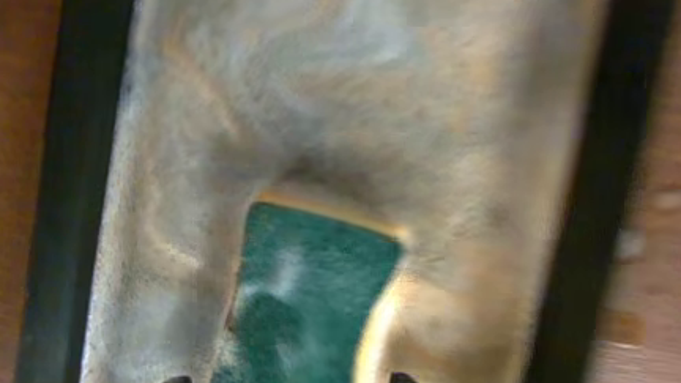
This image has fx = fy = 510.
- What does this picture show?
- It is a blurry close-up of a shiny, metallic-looking surface with a dark green patch in it, flanked by black strips with reddish-brown areas beyond them.
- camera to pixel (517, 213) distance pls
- 0.198 m
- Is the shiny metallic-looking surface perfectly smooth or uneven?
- It looks uneven.
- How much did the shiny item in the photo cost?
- I can't tell its price from the photo.
